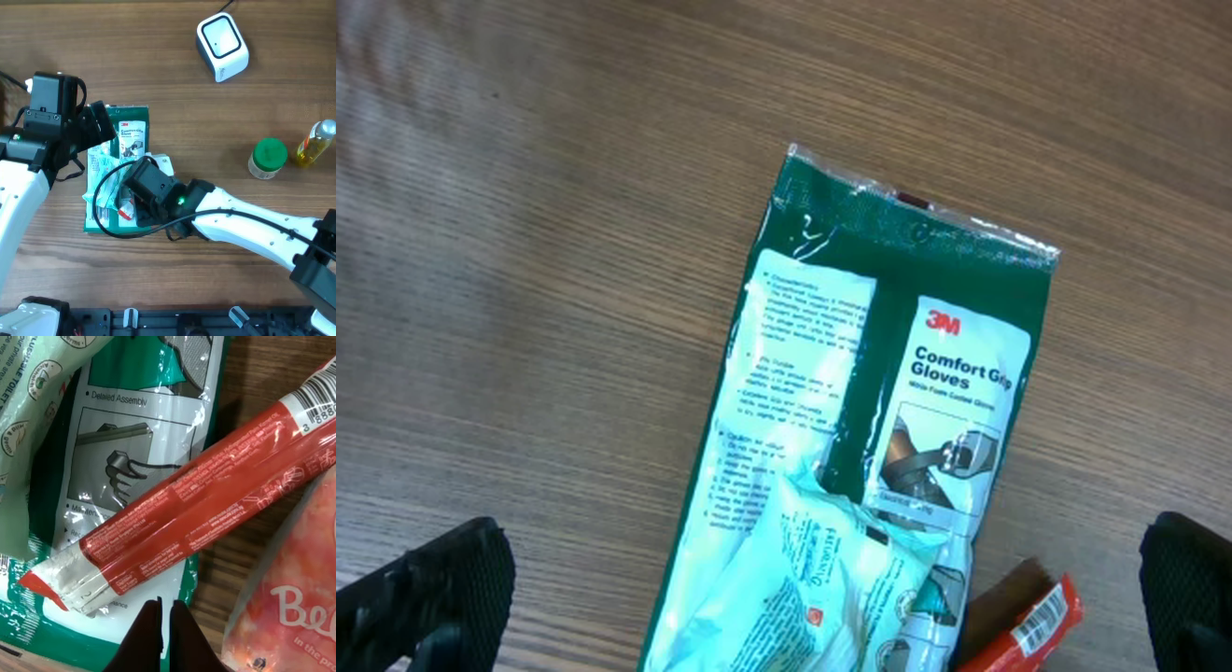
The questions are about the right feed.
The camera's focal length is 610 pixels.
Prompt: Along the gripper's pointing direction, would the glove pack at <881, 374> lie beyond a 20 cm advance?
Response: no

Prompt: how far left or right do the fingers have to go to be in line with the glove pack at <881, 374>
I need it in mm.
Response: 23 mm right

